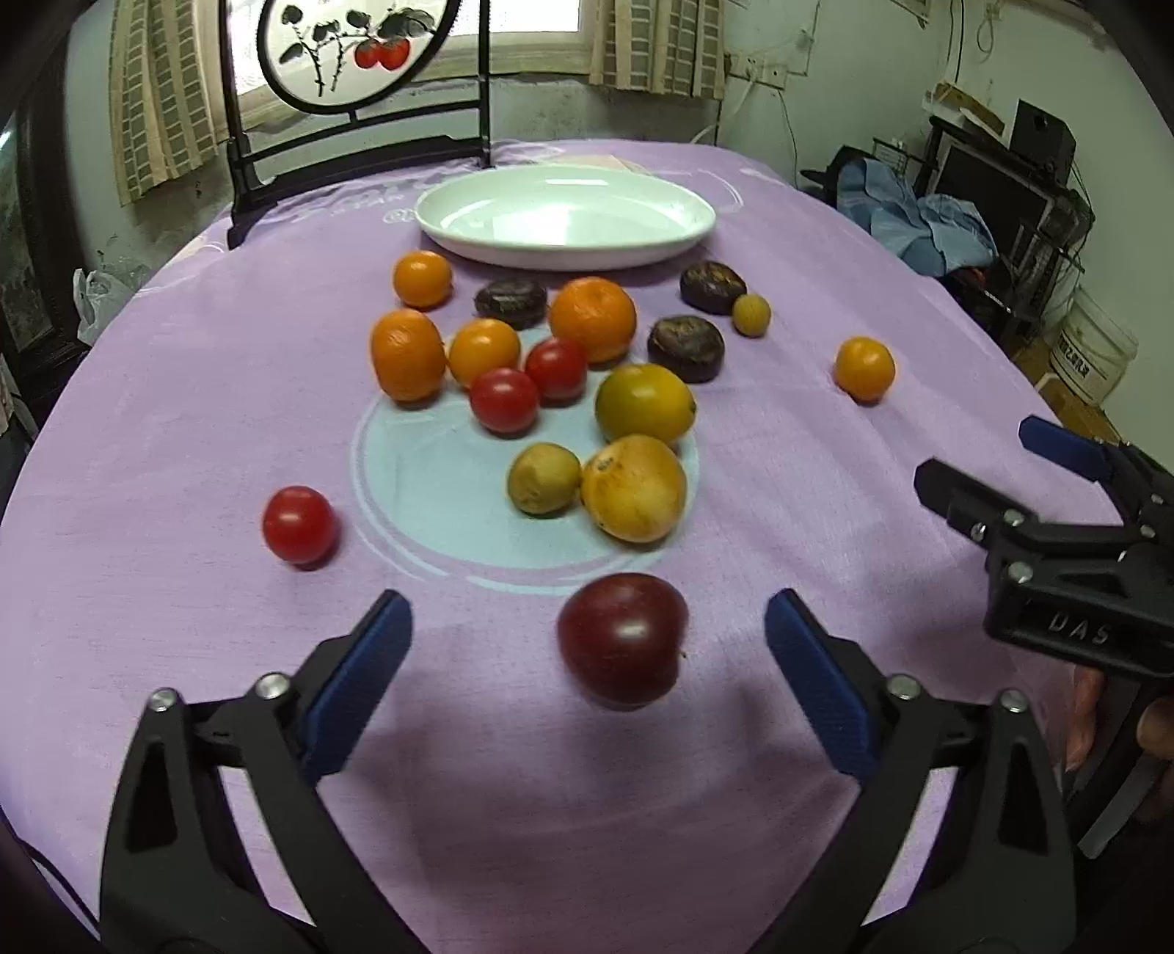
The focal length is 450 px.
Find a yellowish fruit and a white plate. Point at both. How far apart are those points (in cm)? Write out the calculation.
Yellowish fruit: pixel (633, 488), depth ≈ 14.3 cm
White plate: pixel (519, 216), depth ≈ 36.3 cm
Difference in the image plane ≈ 24.5 cm
Depth difference = 36.3 - 14.3 = 22.0 cm
Straight-line distance = √(difference in the image plane² + depth difference²) = √(24.5² + 22.0²) = 32.9 cm
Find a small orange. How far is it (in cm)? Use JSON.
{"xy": [593, 312], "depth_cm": 21.1}
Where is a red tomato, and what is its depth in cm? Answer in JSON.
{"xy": [299, 525], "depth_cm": 13.7}
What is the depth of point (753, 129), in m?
0.977
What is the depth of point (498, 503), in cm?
17.3
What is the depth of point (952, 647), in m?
0.132
